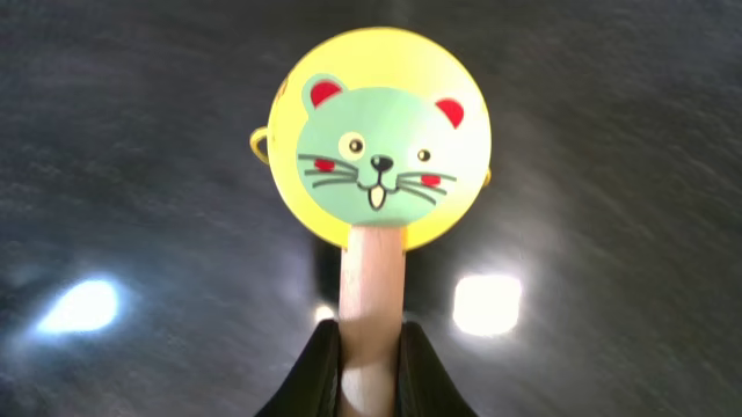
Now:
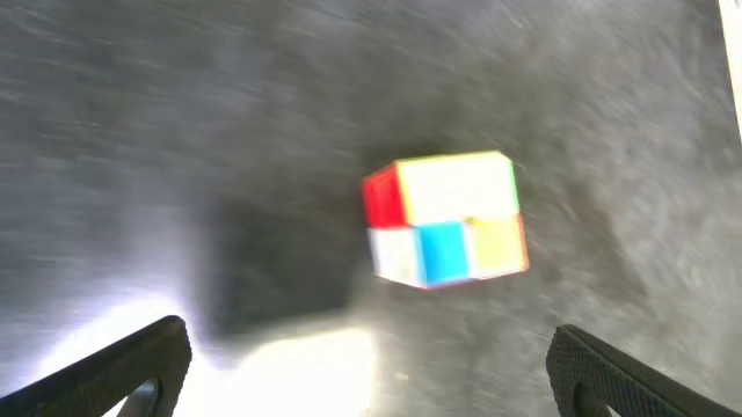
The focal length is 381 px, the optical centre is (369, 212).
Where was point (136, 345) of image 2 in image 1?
on the gripper
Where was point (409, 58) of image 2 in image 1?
out of view
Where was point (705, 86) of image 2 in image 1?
out of view
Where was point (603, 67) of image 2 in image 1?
out of view
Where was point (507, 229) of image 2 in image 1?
out of view
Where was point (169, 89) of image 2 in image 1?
out of view
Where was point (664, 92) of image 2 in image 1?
out of view
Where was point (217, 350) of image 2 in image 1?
out of view
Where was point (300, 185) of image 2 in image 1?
out of view
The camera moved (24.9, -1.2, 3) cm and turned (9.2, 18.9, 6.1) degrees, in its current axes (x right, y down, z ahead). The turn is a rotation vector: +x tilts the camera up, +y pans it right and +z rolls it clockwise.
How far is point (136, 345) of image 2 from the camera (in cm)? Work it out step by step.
Match in image 1: it moves with the camera, so can't triangulate
Depth ≈ 7.9 cm
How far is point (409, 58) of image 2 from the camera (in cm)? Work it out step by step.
Match in image 1: out of view, so can't triangulate
Depth ≈ 21.5 cm
